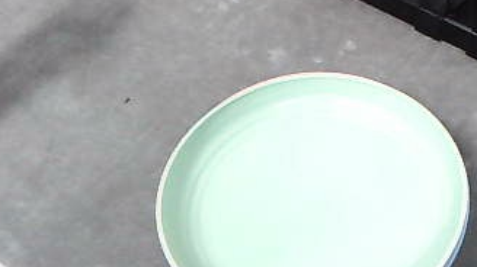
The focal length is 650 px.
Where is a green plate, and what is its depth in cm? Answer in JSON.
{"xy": [314, 182], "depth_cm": 46.2}
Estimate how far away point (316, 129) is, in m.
0.484
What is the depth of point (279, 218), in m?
0.450
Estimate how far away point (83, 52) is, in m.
0.578
